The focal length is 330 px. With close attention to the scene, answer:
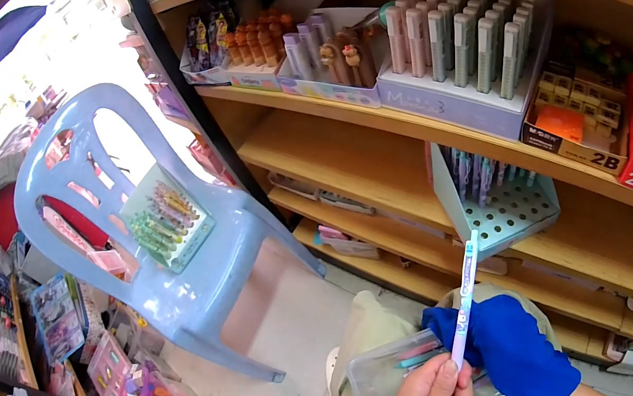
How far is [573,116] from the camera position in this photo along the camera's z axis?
242 mm

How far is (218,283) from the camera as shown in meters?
0.642

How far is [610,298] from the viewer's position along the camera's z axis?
1.381ft

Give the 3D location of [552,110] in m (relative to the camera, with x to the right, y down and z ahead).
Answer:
(0.226, -0.092, 0.251)

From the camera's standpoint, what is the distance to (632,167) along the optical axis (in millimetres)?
184

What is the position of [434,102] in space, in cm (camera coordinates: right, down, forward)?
(11.6, -9.9, 30.7)

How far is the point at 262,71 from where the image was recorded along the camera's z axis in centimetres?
46.6

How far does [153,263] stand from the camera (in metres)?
0.790

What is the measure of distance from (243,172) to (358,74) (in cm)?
59.4

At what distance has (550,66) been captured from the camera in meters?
0.284

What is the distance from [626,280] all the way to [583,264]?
79 millimetres

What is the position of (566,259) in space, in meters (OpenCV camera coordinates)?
(0.355, 0.088, 0.361)

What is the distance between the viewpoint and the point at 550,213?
37.0cm

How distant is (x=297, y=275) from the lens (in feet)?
3.664
